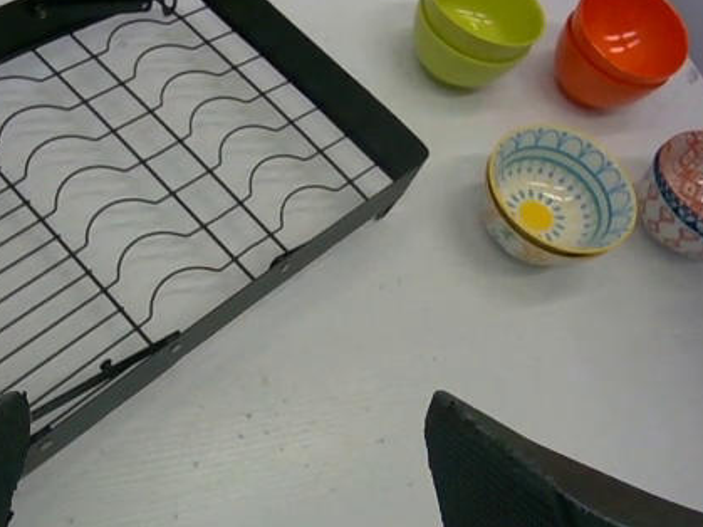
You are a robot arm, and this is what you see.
Measured left/right from the fingertips, the dish rack at pixel (x=34, y=200) sits 14.8 centimetres left.
Along where the gripper points, the separation between its tips and the dish rack at pixel (x=34, y=200) is 30.2 centimetres.
